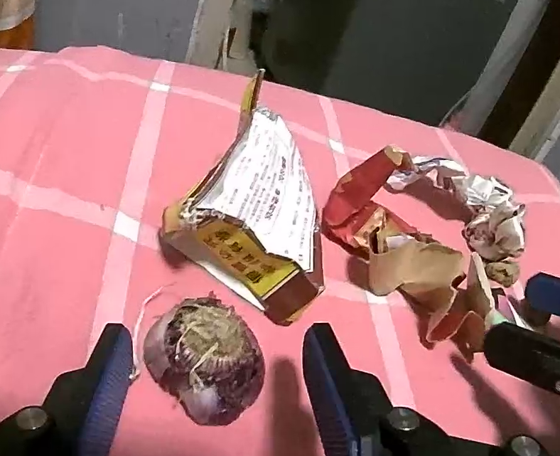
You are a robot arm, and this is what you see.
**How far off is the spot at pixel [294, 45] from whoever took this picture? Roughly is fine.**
1184 millimeters

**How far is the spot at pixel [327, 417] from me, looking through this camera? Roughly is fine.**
92 millimeters

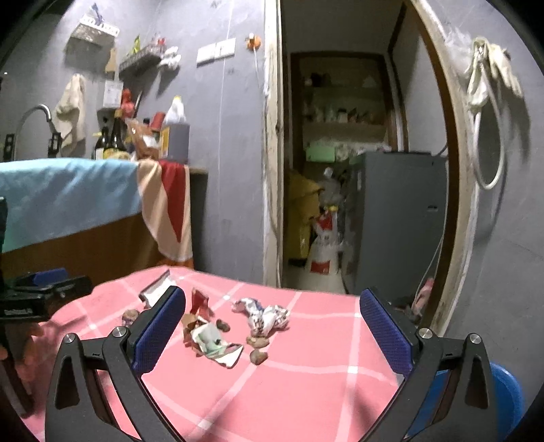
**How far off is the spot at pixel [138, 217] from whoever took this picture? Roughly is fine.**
419 millimeters

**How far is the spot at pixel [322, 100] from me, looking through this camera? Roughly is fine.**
1660 millimeters

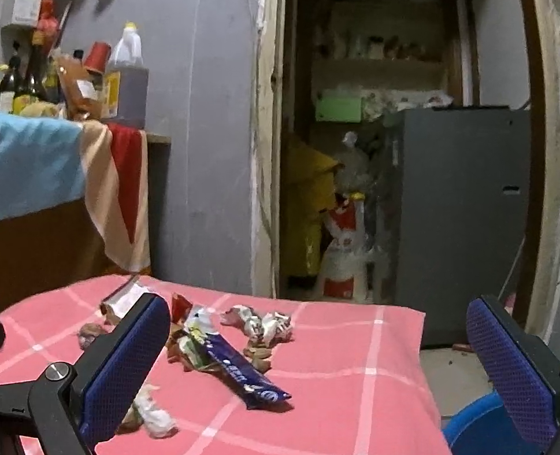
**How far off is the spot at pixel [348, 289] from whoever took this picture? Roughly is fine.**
1682 millimeters

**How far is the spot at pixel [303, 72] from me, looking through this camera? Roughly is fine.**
1868 millimeters

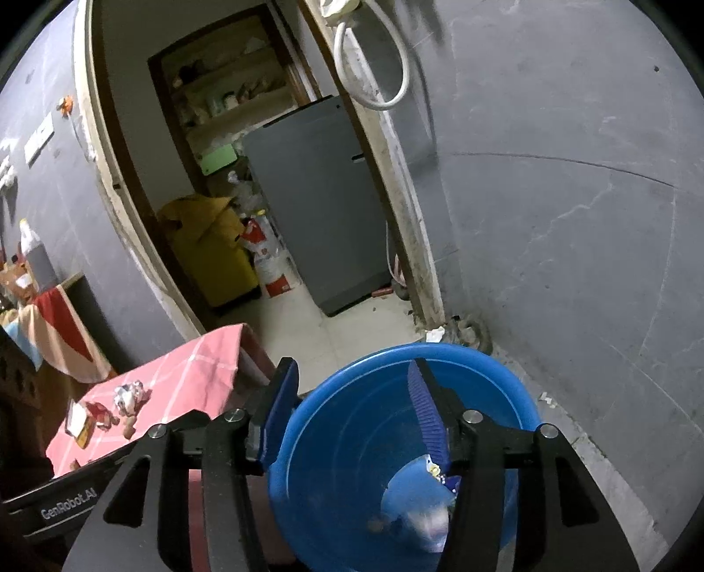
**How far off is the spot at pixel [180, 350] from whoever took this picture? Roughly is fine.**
360 millimeters

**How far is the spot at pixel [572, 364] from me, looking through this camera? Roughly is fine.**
418 millimeters

